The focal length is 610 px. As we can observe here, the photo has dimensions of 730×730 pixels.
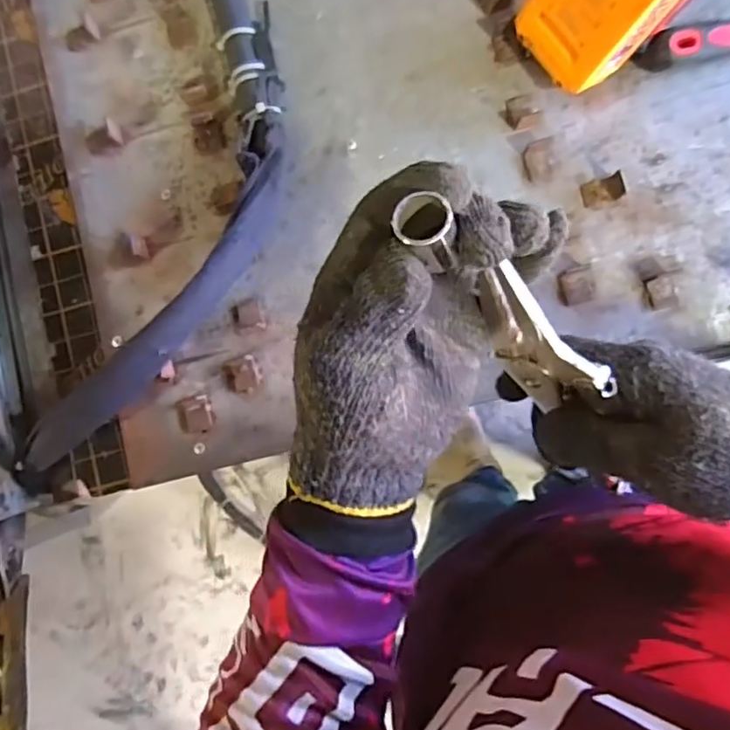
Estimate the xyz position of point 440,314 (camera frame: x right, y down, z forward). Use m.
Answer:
(0.035, -0.024, 0.284)

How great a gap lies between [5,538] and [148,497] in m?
0.820

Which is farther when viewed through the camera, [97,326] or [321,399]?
[97,326]

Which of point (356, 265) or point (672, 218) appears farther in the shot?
point (672, 218)

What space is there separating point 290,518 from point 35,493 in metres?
0.339

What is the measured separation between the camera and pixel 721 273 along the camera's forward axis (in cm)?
45.5

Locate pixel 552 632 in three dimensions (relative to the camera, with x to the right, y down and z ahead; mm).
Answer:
(90, 129, 311)

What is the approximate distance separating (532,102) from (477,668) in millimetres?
394

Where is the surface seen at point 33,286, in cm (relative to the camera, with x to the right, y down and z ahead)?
(-28.7, -6.8, 51.3)

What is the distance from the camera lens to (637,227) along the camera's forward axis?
1.523ft

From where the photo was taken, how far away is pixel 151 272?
1.623 feet

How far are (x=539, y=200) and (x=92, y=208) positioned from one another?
0.365 m

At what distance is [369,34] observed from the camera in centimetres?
47.8

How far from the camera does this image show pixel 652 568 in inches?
13.44

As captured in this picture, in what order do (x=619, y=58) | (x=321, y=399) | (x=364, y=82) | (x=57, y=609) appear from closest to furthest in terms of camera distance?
1. (x=321, y=399)
2. (x=619, y=58)
3. (x=364, y=82)
4. (x=57, y=609)

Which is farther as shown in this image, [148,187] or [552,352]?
[148,187]

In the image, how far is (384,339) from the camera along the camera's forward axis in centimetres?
24.7

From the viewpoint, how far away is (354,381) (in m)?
0.247

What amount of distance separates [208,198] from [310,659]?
13.89 inches

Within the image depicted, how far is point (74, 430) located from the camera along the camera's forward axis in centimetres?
45.1

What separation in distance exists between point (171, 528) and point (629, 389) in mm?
1168

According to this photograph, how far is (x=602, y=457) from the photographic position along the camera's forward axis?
0.307 metres

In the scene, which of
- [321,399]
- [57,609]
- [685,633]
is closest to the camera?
[321,399]
